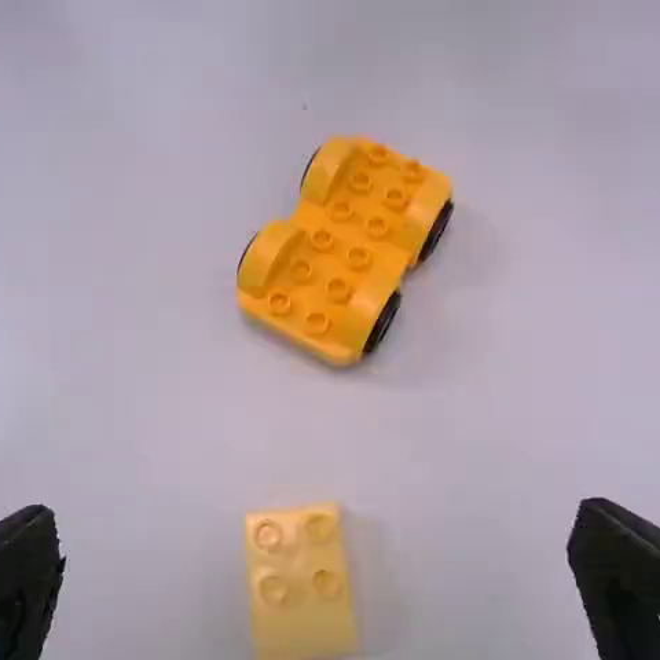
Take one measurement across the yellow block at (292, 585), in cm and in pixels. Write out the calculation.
Real size ≈ 3.3 cm
Opposite edges: (249, 591), (350, 578)
Size in the image = √((350 − 249)² + (591 − 578)²) = 102 px
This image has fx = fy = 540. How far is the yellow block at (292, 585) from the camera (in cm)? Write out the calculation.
Distance from the camera = focal length × real size / size in the image = 540 × 3.3 / 102 = 17.5 cm
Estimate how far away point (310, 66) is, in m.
0.28
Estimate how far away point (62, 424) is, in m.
0.21
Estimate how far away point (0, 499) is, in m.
0.20
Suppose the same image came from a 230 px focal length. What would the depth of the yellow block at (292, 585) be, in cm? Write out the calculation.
Distance from the camera = focal length × real size / size in the image = 230 × 3.3 / 102 = 7.4 cm
